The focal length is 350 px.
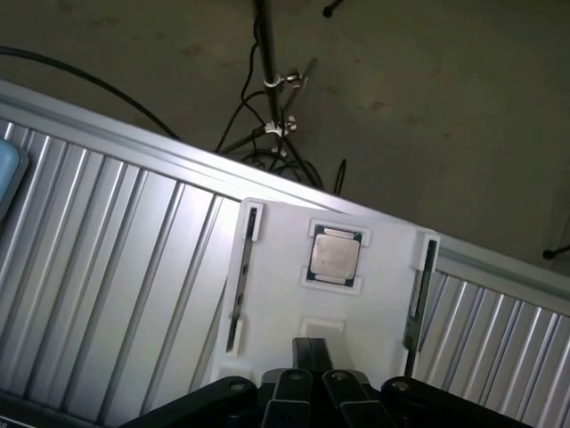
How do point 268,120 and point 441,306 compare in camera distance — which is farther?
point 268,120

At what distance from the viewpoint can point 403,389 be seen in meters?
0.100

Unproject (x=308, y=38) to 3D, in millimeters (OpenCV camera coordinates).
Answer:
(84, -619, 1204)

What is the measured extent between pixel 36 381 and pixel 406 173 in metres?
1.123

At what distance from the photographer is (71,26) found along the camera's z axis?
46.88 inches

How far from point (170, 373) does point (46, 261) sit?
16.7 cm

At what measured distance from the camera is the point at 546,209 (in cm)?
120.3

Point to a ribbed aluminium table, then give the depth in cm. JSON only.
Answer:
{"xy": [115, 267], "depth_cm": 34.9}

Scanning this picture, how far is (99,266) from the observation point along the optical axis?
349mm

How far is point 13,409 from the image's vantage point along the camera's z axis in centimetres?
33.5

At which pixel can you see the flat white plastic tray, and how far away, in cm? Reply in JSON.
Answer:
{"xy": [276, 267], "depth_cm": 34.3}

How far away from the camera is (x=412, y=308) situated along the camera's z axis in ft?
1.085

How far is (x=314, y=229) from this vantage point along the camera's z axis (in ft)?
1.087

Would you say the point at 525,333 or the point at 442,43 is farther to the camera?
the point at 442,43

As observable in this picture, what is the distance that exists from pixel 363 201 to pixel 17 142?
0.995 meters

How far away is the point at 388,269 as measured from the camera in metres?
0.342

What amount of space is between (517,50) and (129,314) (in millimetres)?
1482

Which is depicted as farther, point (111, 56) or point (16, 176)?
point (111, 56)

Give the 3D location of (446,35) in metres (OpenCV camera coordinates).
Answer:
(0.571, -0.642, 1.220)
